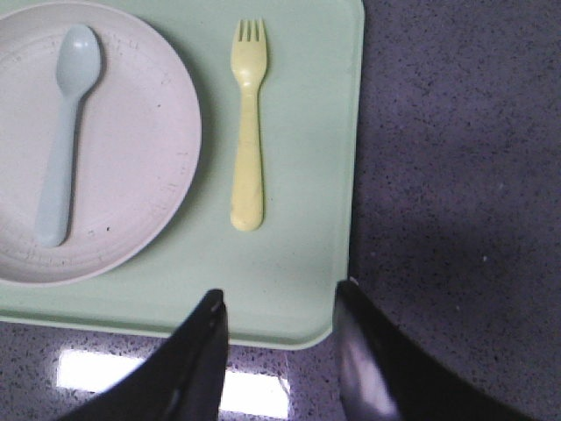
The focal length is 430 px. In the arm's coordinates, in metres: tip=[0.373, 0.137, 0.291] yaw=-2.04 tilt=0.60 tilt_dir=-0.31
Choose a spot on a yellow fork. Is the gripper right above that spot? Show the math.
Yellow fork: pixel (250, 43)
Going straight down, the gripper lands at: (316, 308)
Gap right in the image ≈ -0.041 m
Gap up in the image ≈ 0.188 m
Image right, in the arm's axes = (cos(yaw), sin(yaw)) = (cos(-2.04), sin(-2.04)) = (-0.452, -0.892)
Image up, in the arm's axes = (-sin(yaw), cos(yaw)) = (0.892, -0.452)
Move = gap right × image right + gap up × image up = -0.041 × (-0.452, -0.892) + 0.188 × (0.892, -0.452) = (0.186, -0.048) m
Goal = tip + move = (0.373, 0.137) + (0.186, -0.048) = (0.559, 0.089) m
Length of the move = √(0.186² + (-0.048)²) = 0.192 m
Lined up (within 0.02 m)? 0.192 ≥ 0.02, so no
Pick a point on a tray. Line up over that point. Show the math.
Tray: pixel (277, 272)
Going straight down, the gripper lands at: (316, 308)
Gap right in the image ≈ -0.026 m
Gap up in the image ≈ 0.024 m
Image right, in the arm's axes = (cos(yaw), sin(yaw)) = (cos(-2.04), sin(-2.04)) = (-0.452, -0.892)
Image up, in the arm's axes = (-sin(yaw), cos(yaw)) = (0.892, -0.452)
Move = gap right × image right + gap up × image up = -0.026 × (-0.452, -0.892) + 0.024 × (0.892, -0.452) = (0.033, 0.012) m
Goal = tip + move = (0.373, 0.137) + (0.033, 0.012) = (0.406, 0.149) m
Length of the move = √(0.033² + 0.012²) = 0.035 m
Lined up to begin with (within 0.02 m)? 0.035 ≥ 0.02, so no
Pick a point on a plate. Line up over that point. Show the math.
Plate: pixel (138, 135)
Going straight down, the gripper lands at: (316, 308)
Gap right in the image ≈ -0.123 m
Gap up in the image ≈ 0.123 m
Image right, in the arm's axes = (cos(yaw), sin(yaw)) = (cos(-2.04), sin(-2.04)) = (-0.452, -0.892)
Image up, in the arm's axes = (-sin(yaw), cos(yaw)) = (0.892, -0.452)
Move = gap right × image right + gap up × image up = -0.123 × (-0.452, -0.892) + 0.123 × (0.892, -0.452) = (0.165, 0.054) m
Goal = tip + move = (0.373, 0.137) + (0.165, 0.054) = (0.538, 0.191) m
Length of the move = √(0.165² + 0.054²) = 0.174 m
Lined up to begin with (within 0.02 m)? 0.174 ≥ 0.02, so no
